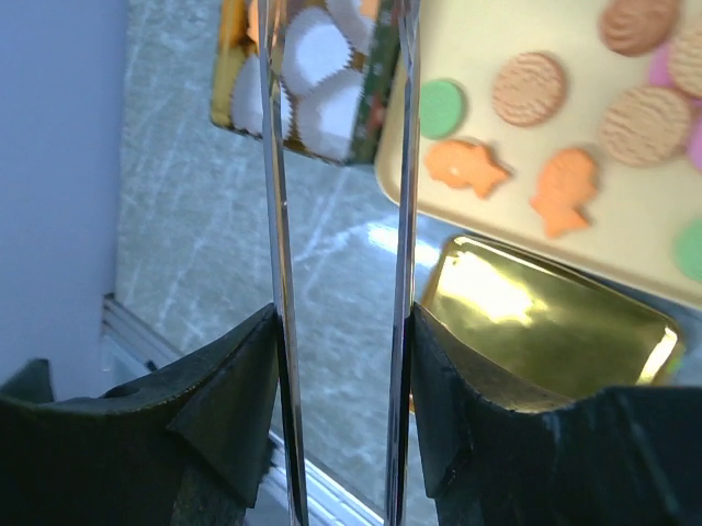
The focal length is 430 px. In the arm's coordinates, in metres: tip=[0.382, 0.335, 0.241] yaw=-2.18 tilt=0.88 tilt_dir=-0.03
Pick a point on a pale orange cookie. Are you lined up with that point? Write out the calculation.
Pale orange cookie: pixel (647, 125)
Where the gripper would land if lowered straight down: (512, 243)
Offset right in the image ≈ 0.079 m
Offset up in the image ≈ 0.079 m
Image right, in the arm's axes = (cos(yaw), sin(yaw)) = (cos(-2.18), sin(-2.18)) = (-0.572, -0.820)
Image up, in the arm's axes = (-sin(yaw), cos(yaw)) = (0.820, -0.572)
Move = offset right × image right + offset up × image up = 0.079 × (-0.572, -0.820) + 0.079 × (0.820, -0.572) = (0.020, -0.110) m
Goal = tip + move = (0.382, 0.335) + (0.020, -0.110) = (0.402, 0.225) m
Distance to move = √(0.020² + (-0.110)²) = 0.112 m
Lined up (within 0.02 m)? 0.112 ≥ 0.02, so no
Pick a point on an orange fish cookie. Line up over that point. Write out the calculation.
Orange fish cookie: pixel (459, 163)
Where the gripper would land if lowered straight down: (512, 243)
Offset right in the image ≈ -0.041 m
Offset up in the image ≈ 0.059 m
Image right, in the arm's axes = (cos(yaw), sin(yaw)) = (cos(-2.18), sin(-2.18)) = (-0.572, -0.820)
Image up, in the arm's axes = (-sin(yaw), cos(yaw)) = (0.820, -0.572)
Move = offset right × image right + offset up × image up = -0.041 × (-0.572, -0.820) + 0.059 × (0.820, -0.572) = (0.072, 0.000) m
Goal = tip + move = (0.382, 0.335) + (0.072, 0.000) = (0.454, 0.335) m
Distance to move = √(0.072² + 0.000²) = 0.072 m
Already lined up (within 0.02 m)? 0.072 ≥ 0.02, so no
